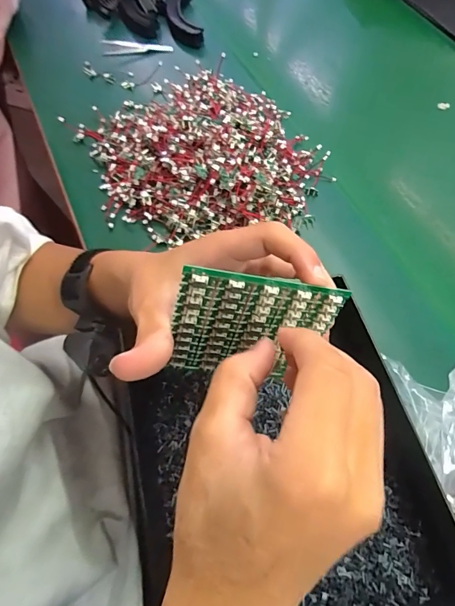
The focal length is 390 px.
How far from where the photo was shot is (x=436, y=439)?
0.281 metres

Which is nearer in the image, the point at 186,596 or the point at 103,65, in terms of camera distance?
the point at 186,596

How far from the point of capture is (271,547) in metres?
0.129

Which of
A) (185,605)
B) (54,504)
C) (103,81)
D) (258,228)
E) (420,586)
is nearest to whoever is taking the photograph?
(185,605)

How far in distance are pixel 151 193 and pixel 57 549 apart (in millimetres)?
360

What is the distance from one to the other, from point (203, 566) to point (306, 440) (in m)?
0.060

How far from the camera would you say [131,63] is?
593mm

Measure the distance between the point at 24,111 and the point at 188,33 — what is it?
33.1 cm

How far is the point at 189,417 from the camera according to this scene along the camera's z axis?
31.5cm

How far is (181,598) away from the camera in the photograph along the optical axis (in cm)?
14.6

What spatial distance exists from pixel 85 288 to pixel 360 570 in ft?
0.927

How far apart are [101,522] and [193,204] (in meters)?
0.345

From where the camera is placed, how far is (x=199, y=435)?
162 mm

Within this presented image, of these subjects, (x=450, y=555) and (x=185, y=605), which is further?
(x=450, y=555)

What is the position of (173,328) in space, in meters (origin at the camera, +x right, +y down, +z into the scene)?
(-0.027, 0.013, 0.217)

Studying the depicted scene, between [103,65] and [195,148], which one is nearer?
[195,148]

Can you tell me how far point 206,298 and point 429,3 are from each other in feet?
2.942

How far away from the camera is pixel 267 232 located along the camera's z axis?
0.210m

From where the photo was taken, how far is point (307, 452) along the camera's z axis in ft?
0.417

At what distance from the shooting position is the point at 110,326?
32.0 cm

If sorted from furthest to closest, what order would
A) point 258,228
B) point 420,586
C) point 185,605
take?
point 420,586 → point 258,228 → point 185,605

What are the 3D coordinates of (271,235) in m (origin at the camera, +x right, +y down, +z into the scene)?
(0.025, -0.037, 0.208)

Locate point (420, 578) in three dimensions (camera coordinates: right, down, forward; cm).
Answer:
(13.1, 18.5, 25.3)
